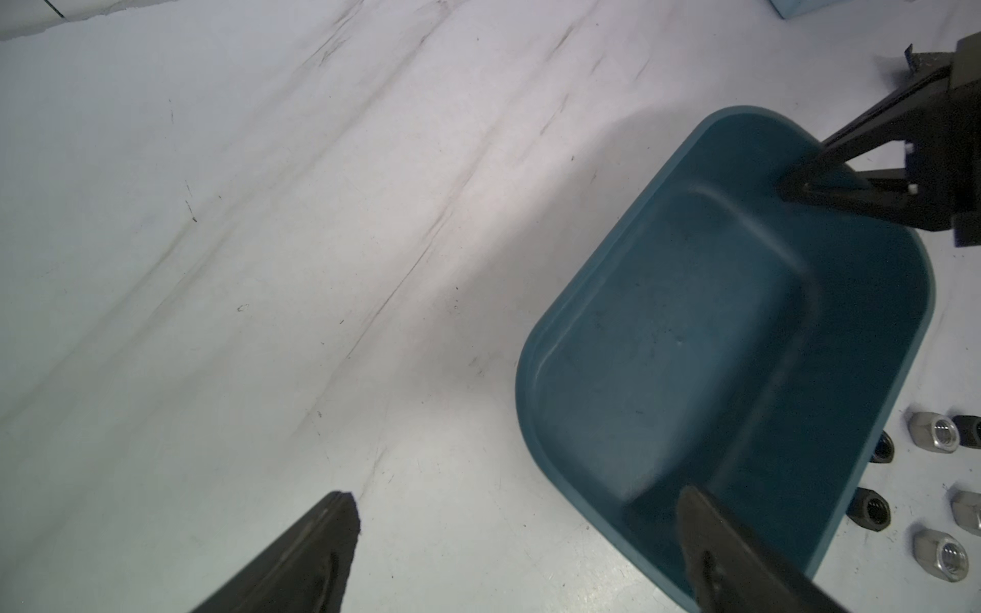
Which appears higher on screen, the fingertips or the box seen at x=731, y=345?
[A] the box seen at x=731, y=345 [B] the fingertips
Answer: [A] the box seen at x=731, y=345
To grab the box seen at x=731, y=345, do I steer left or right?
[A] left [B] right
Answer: [B] right
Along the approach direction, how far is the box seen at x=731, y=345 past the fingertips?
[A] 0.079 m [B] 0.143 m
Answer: [B] 0.143 m
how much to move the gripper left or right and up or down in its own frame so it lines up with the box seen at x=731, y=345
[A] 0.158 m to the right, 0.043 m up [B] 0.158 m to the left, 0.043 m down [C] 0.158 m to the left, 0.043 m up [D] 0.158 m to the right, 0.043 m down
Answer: [D] 0.158 m to the right, 0.043 m down
